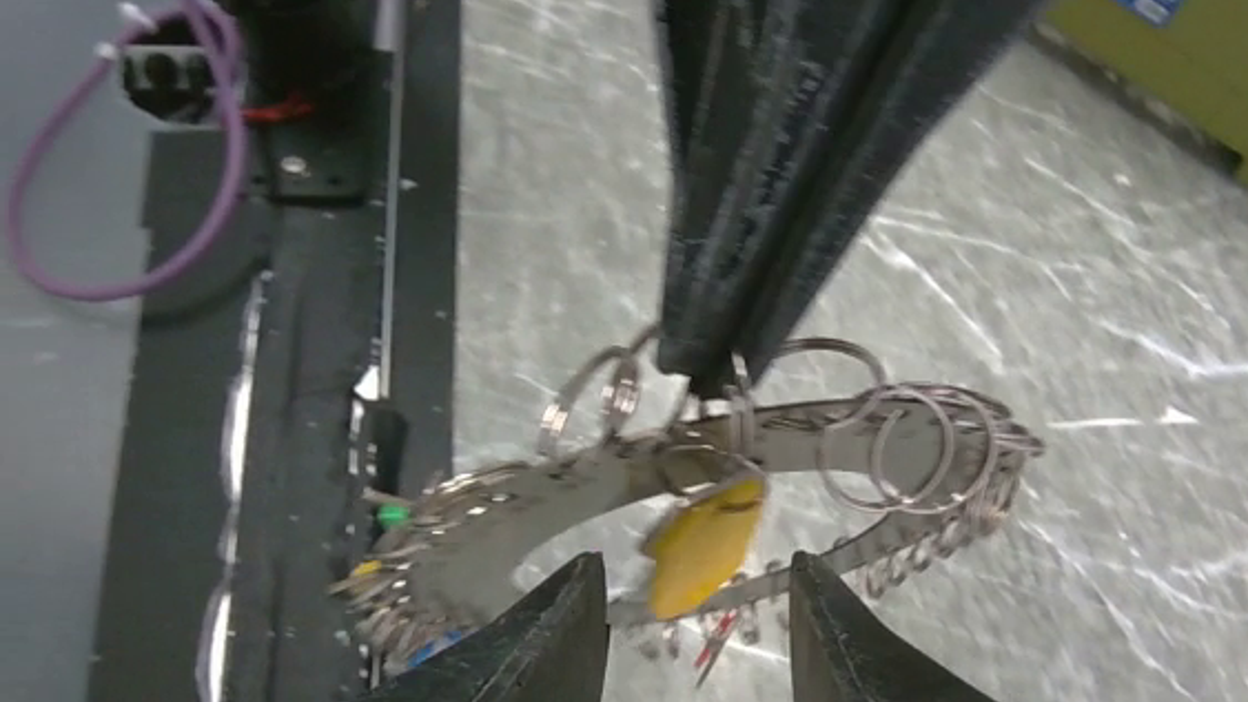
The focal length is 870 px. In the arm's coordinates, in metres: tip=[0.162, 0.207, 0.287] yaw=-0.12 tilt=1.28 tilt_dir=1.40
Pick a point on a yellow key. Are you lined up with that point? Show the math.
Yellow key: pixel (697, 550)
Going straight down, the gripper lands at: (683, 603)
Offset right in the image ≈ 0.001 m
Offset up in the image ≈ 0.007 m
Image right, in the arm's axes = (cos(yaw), sin(yaw)) = (cos(-0.12), sin(-0.12)) = (0.993, -0.120)
Image up, in the arm's axes = (-sin(yaw), cos(yaw)) = (0.120, 0.993)
Move = offset right * image right + offset up * image up = 0.001 * (0.993, -0.120) + 0.007 * (0.120, 0.993) = (0.002, 0.007) m
New position = tip + move = (0.162, 0.207) + (0.002, 0.007) = (0.164, 0.214) m
Length of the move = sqrt(0.002^2 + 0.007^2) = 0.007 m
Lined up (within 0.02 m)? 0.007 < 0.02, so yes
